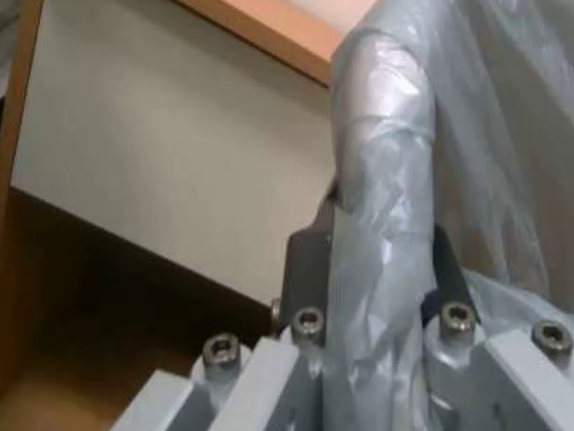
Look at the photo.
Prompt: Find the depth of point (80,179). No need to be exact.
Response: Point (80,179) has a depth from the camera of 37 cm.

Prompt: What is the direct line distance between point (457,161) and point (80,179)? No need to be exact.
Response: In the real scene, point (457,161) and point (80,179) are separated by 30 cm, point to point.

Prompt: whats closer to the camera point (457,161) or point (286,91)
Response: Comparing how far point (457,161) and point (286,91) are from the camera, the nearer is point (457,161).

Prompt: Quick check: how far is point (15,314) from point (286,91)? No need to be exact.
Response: Measured in 3D, the distance from point (15,314) to point (286,91) is 30 cm.

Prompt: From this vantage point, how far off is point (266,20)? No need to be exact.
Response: The camera is separated from point (266,20) by 35 cm.

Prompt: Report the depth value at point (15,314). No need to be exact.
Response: From the viewpoint of this photo, point (15,314) is 45 cm away.

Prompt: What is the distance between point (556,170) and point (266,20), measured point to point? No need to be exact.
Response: The distance from point (556,170) to point (266,20) is 23 cm.

